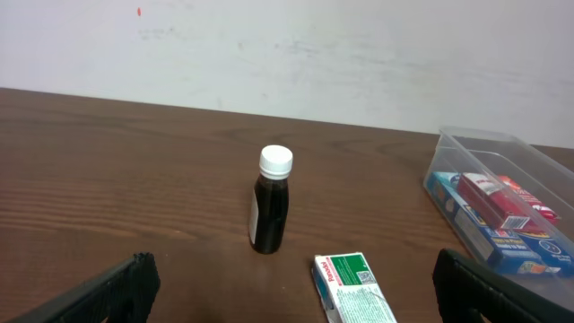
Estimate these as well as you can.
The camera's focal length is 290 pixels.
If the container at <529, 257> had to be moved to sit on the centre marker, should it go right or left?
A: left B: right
A
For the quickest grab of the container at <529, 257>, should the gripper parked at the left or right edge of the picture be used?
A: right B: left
A
